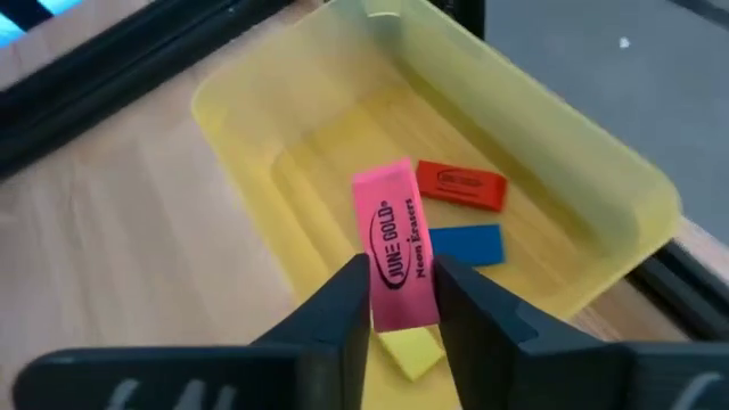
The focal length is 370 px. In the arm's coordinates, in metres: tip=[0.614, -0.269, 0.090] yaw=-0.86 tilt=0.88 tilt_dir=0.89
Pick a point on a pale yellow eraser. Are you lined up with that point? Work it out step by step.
Pale yellow eraser: at (410, 346)
Going straight down, the gripper lands at: (407, 267)
Offset right in the image ≈ -0.009 m
Offset up in the image ≈ -0.011 m
Image right, in the arm's axes = (cos(yaw), sin(yaw)) = (cos(-0.86), sin(-0.86)) = (0.652, -0.758)
Image up, in the arm's axes = (-sin(yaw), cos(yaw)) = (0.758, 0.652)
Move = offset right × image right + offset up × image up = -0.009 × (0.652, -0.758) + (-0.011) × (0.758, 0.652) = (-0.014, 0.000) m
Goal = tip + move = (0.614, -0.269) + (-0.014, 0.000) = (0.600, -0.269) m
Length of the move = √((-0.014)² + 0.000²) = 0.014 m
Lined up (within 0.02 m)? 0.014 < 0.02, so yes
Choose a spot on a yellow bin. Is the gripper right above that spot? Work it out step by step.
Yellow bin: at (570, 194)
Going straight down, the gripper lands at: (407, 267)
Offset right in the image ≈ 0.071 m
Offset up in the image ≈ 0.050 m
Image right, in the arm's axes = (cos(yaw), sin(yaw)) = (cos(-0.86), sin(-0.86)) = (0.652, -0.758)
Image up, in the arm's axes = (-sin(yaw), cos(yaw)) = (0.758, 0.652)
Move = offset right × image right + offset up × image up = 0.071 × (0.652, -0.758) + 0.050 × (0.758, 0.652) = (0.084, -0.021) m
Goal = tip + move = (0.614, -0.269) + (0.084, -0.021) = (0.698, -0.290) m
Length of the move = √(0.084² + (-0.021)²) = 0.087 m
Lined up (within 0.02 m)? 0.087 ≥ 0.02, so no
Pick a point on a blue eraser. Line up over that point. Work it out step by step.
Blue eraser: at (466, 244)
Going straight down, the gripper lands at: (407, 267)
Offset right in the image ≈ 0.023 m
Offset up in the image ≈ 0.037 m
Image right, in the arm's axes = (cos(yaw), sin(yaw)) = (cos(-0.86), sin(-0.86)) = (0.652, -0.758)
Image up, in the arm's axes = (-sin(yaw), cos(yaw)) = (0.758, 0.652)
Move = offset right × image right + offset up × image up = 0.023 × (0.652, -0.758) + 0.037 × (0.758, 0.652) = (0.043, 0.007) m
Goal = tip + move = (0.614, -0.269) + (0.043, 0.007) = (0.657, -0.262) m
Length of the move = √(0.043² + 0.007²) = 0.044 m
Already lined up (within 0.02 m)? 0.044 ≥ 0.02, so no
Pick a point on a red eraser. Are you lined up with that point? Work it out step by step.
Red eraser: at (461, 185)
Going straight down, the gripper lands at: (407, 267)
Offset right in the image ≈ 0.024 m
Offset up in the image ≈ 0.071 m
Image right, in the arm's axes = (cos(yaw), sin(yaw)) = (cos(-0.86), sin(-0.86)) = (0.652, -0.758)
Image up, in the arm's axes = (-sin(yaw), cos(yaw)) = (0.758, 0.652)
Move = offset right × image right + offset up × image up = 0.024 × (0.652, -0.758) + 0.071 × (0.758, 0.652) = (0.069, 0.028) m
Goal = tip + move = (0.614, -0.269) + (0.069, 0.028) = (0.683, -0.241) m
Length of the move = √(0.069² + 0.028²) = 0.074 m
Lined up (within 0.02 m)? 0.074 ≥ 0.02, so no
